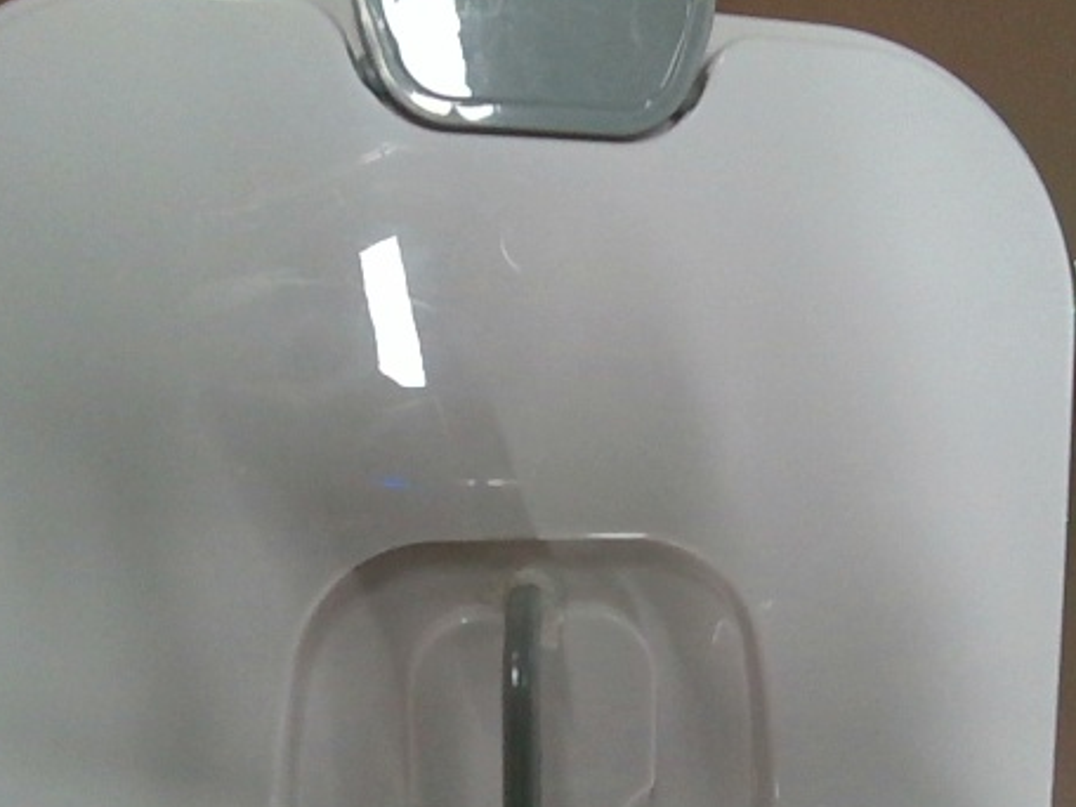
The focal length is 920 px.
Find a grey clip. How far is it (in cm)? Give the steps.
Position in the image: (529, 46)
Endpoints: (360, 41), (705, 57)
Apparent size = √((705 − 360)² + (57 − 41)²) = 345 px
Real size ≈ 6.6 cm
Depth = focal length × real size ÷ apparent size = 920 × 6.6 ÷ 345 = 17.6 cm
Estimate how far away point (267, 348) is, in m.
0.178
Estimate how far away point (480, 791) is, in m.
0.200
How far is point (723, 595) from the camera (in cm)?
20.4
